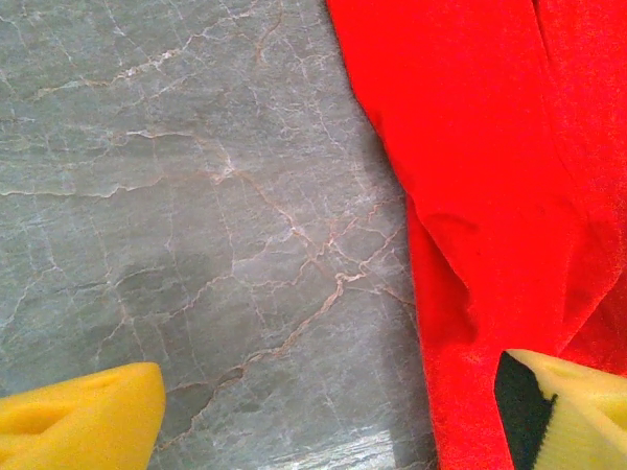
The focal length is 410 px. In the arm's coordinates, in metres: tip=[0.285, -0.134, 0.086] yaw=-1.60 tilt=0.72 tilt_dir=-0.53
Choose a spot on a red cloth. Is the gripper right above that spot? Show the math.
Red cloth: pixel (508, 86)
Going straight down, the gripper lands at: (257, 338)
Error right in the image ≈ 0.129 m
Error up in the image ≈ 0.124 m
Image right, in the arm's axes = (cos(yaw), sin(yaw)) = (cos(-1.60), sin(-1.60)) = (-0.029, -1.000)
Image up, in the arm's axes = (-sin(yaw), cos(yaw)) = (1.000, -0.029)
Move = error right · image right + error up · image up = 0.129 · (-0.029, -1.000) + 0.124 · (1.000, -0.029) = (0.120, -0.133) m
New position = tip + move = (0.285, -0.134) + (0.120, -0.133) = (0.405, -0.267) m
Length of the move = √(0.120² + (-0.133)²) = 0.179 m
Lined up (within 0.02 m)? 0.179 ≥ 0.02, so no
